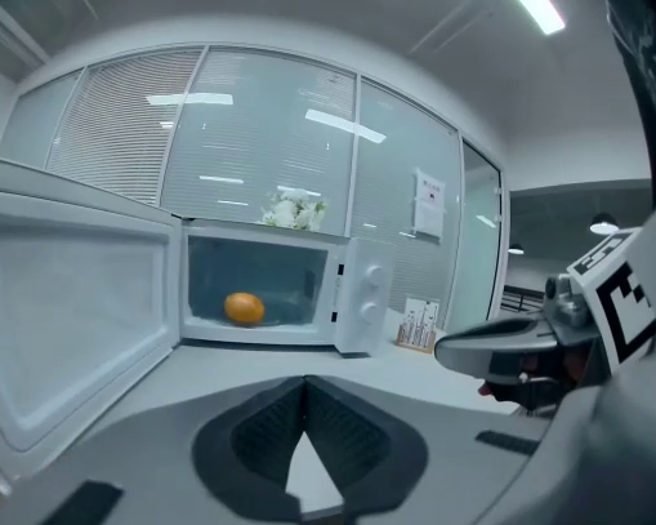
(1) Depth of the point at (x=147, y=392) from the viewer? A rough figure will do. Write numbers in words.
Solution: sixteen centimetres
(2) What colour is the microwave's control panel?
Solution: White
(3) depth from camera for the point at (x=365, y=325)
A rough figure will do. Write numbers in words.
Solution: thirty-nine centimetres
(4) Which is the far one, the point at (x=285, y=176) or the orange food seen at (x=244, y=307)?
Solution: the point at (x=285, y=176)
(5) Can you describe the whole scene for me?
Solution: A white microwave stands open on a white surface, with a round orange item inside and flowers on top. Behind it are glass panels with blinds and a posted sheet of paper. Dark gripper jaws show at the bottom, and another gripper-like device with a black-and-white marker is on the right.
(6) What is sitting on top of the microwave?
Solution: A bunch of white flowers with some green leaves is on top of the microwave.
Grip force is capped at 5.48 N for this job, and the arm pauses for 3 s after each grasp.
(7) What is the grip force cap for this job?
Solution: 5.48 N
(8) What's the distance from my viewpoint to the point at (x=212, y=284)? A rough figure will do. Write numbers in words.
Solution: thirty-six centimetres
